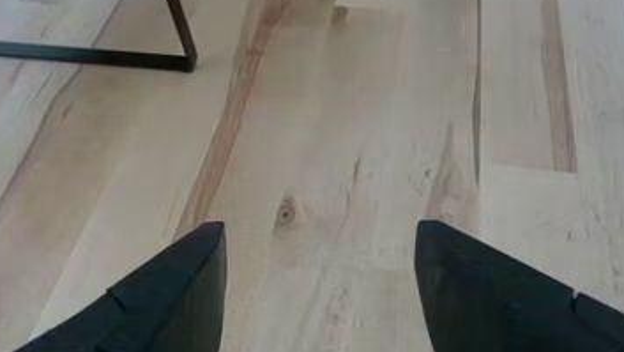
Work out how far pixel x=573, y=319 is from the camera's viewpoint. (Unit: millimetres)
72 millimetres.

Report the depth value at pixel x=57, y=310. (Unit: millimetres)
238 millimetres.

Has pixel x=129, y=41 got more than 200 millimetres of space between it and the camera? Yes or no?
Yes.

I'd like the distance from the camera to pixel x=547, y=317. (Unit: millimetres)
71 millimetres.

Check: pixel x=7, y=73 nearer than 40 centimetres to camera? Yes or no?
Yes.

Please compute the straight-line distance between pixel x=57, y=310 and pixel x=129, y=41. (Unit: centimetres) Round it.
17 centimetres.

